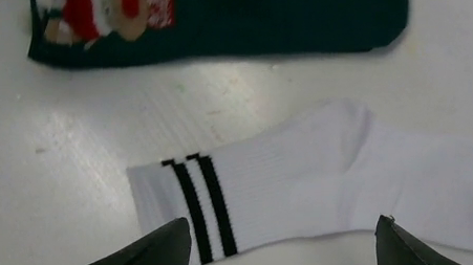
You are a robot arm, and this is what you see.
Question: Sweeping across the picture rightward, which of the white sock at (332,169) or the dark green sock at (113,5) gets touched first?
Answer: The dark green sock.

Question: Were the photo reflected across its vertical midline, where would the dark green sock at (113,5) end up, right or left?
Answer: Right.

